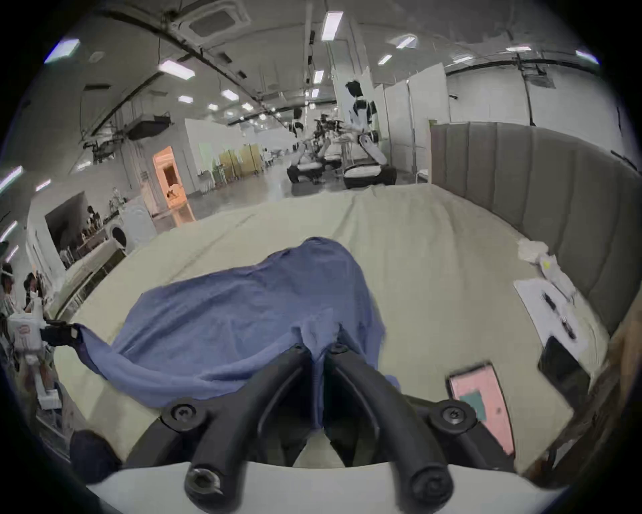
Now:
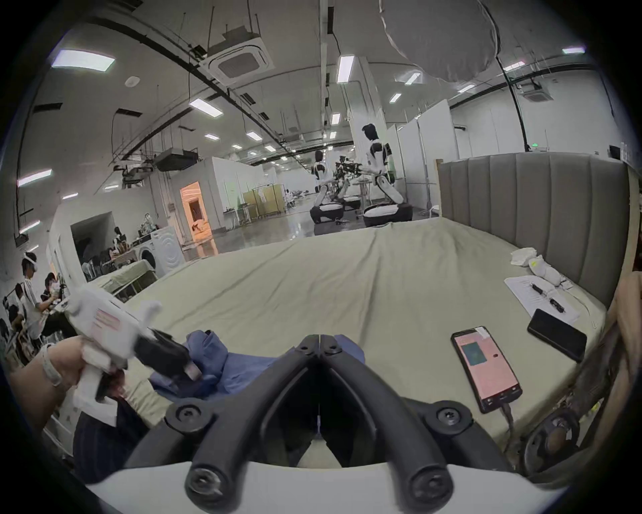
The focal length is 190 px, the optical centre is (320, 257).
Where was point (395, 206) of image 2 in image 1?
[378, 167]
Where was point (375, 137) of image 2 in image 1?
[359, 94]
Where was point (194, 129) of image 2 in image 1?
[165, 92]
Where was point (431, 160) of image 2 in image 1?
[421, 122]
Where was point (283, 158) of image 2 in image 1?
[261, 116]
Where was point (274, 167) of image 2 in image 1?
[252, 126]
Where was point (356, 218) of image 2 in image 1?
[335, 178]
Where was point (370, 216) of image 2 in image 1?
[351, 176]
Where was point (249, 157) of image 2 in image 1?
[225, 117]
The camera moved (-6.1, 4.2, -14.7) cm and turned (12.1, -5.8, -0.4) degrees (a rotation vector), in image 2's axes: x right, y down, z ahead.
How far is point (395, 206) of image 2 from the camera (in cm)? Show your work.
In image 1: (378, 167)
Lens distortion: too large to triangulate
Depth ≈ 244.0 cm
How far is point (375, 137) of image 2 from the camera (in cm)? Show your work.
In image 1: (359, 94)
Lens distortion: too large to triangulate
Depth ≈ 224.9 cm
